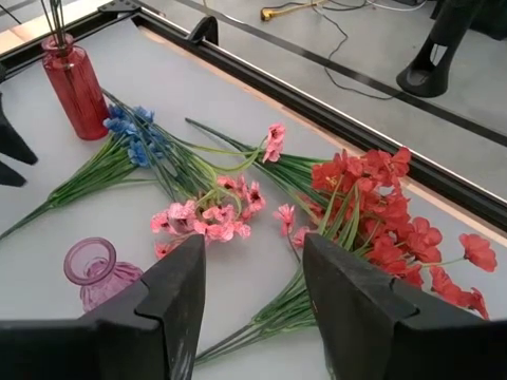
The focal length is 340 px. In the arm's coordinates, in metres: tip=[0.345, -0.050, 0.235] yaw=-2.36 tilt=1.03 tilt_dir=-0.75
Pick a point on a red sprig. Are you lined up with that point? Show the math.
Red sprig: at (387, 211)
Where the gripper would land, going straight down: below the picture
Gap right in the picture ≈ 0.129 m
Gap up in the picture ≈ 0.126 m
Picture right, in the arm's axes = (cos(yaw), sin(yaw)) = (cos(-2.36), sin(-2.36)) = (-0.710, -0.704)
Picture up, in the arm's axes = (-sin(yaw), cos(yaw)) = (0.704, -0.710)
Move = gap right * picture right + gap up * picture up = 0.129 * (-0.710, -0.704) + 0.126 * (0.704, -0.710) = (-0.003, -0.180) m
Target = tip + move = (0.345, -0.050) + (-0.003, -0.180) = (0.342, -0.230) m
Length of the move = sqrt((-0.003)^2 + (-0.180)^2) = 0.180 m
Lined up (within 0.02 m)? 0.180 >= 0.02, so no
